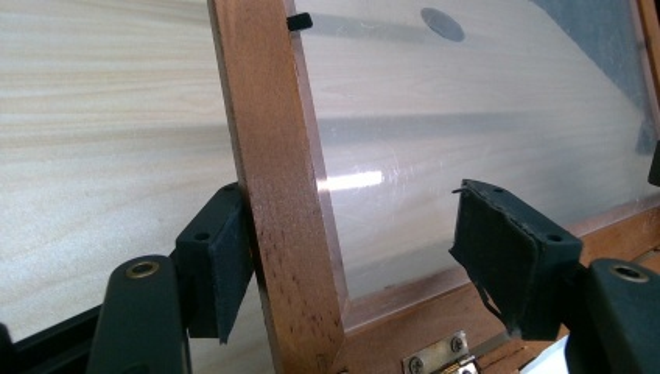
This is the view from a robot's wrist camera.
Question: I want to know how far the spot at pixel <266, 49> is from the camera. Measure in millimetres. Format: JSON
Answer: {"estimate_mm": 87}

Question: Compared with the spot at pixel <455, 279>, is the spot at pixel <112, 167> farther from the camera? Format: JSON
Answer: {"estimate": true}

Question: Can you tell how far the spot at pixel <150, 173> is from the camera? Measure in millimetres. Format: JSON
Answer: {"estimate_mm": 145}

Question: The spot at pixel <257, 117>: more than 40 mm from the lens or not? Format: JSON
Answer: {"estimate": true}

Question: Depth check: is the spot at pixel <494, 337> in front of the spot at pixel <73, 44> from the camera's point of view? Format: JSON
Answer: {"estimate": true}

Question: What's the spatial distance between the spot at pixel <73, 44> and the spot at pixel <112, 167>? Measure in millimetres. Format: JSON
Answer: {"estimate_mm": 75}

